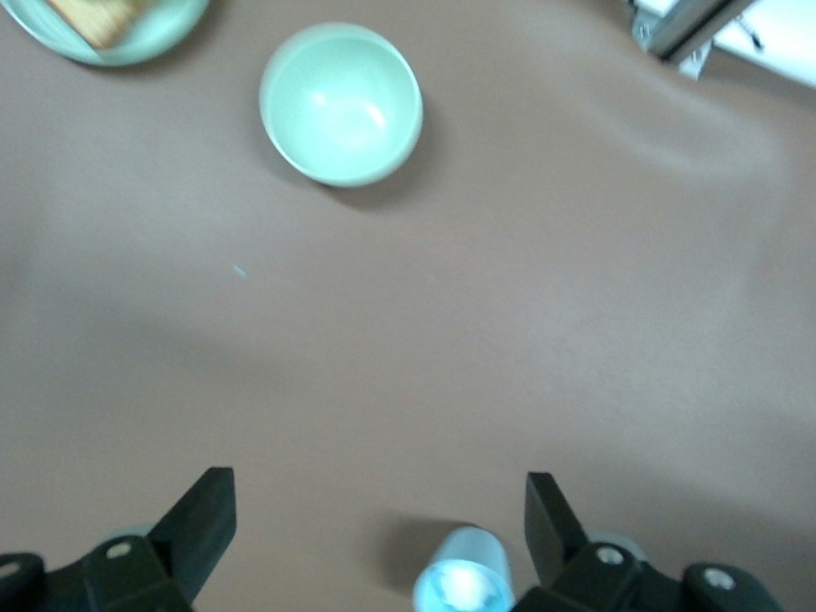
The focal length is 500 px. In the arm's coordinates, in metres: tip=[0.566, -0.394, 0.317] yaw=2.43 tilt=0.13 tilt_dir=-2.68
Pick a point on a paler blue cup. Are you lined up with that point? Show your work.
Paler blue cup: pixel (466, 579)
Spot straight below the gripper: (386, 387)
Gap right in the picture ≈ 0.066 m
Gap up in the picture ≈ -0.162 m
Picture right, in the arm's axes = (cos(yaw), sin(yaw)) = (cos(2.43), sin(2.43)) = (-0.757, 0.653)
Picture up, in the arm's axes = (-sin(yaw), cos(yaw)) = (-0.653, -0.757)
Move = gap right · picture right + gap up · picture up = 0.066 · (-0.757, 0.653) + (-0.162) · (-0.653, -0.757) = (0.056, 0.166) m
Target = tip + move = (0.566, -0.394) + (0.056, 0.166) = (0.622, -0.228) m
Length of the move = √(0.056² + 0.166²) = 0.175 m
Lined up (within 0.02 m)? 0.175 ≥ 0.02, so no
